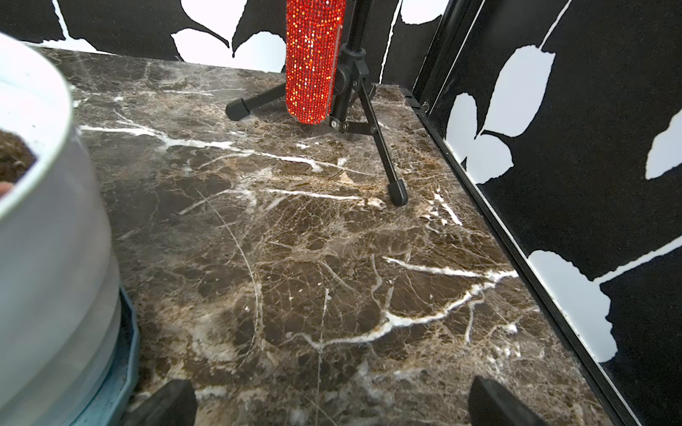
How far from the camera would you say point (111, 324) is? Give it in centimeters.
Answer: about 11.0 cm
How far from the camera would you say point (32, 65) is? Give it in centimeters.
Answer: about 8.5 cm
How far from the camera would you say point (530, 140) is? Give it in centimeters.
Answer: about 32.9 cm
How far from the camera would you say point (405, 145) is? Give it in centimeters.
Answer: about 33.1 cm
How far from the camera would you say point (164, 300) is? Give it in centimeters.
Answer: about 16.2 cm
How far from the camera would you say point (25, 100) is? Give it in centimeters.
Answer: about 9.2 cm
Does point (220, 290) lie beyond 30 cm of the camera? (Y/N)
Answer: N
